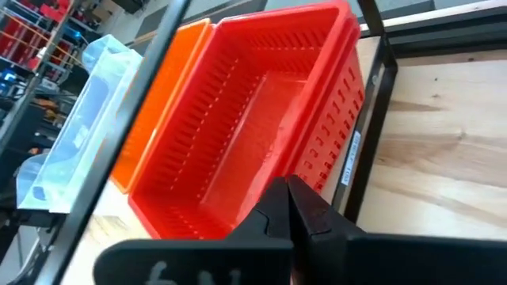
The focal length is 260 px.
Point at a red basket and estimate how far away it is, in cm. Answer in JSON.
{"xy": [257, 127], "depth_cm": 22.2}
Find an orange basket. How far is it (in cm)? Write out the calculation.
Position in the image: (194, 32)
Edge pixels: (115, 184), (200, 20)
Size in the image = √((200 - 115)² + (184 - 20)²) = 185 px
Actual size ≈ 16.8 cm
Depth = focal length · actual size / size in the image = 260 · 16.8 / 185 = 23.6 cm
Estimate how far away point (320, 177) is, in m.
0.169
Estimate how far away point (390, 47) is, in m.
0.206
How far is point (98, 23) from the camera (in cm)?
371.0
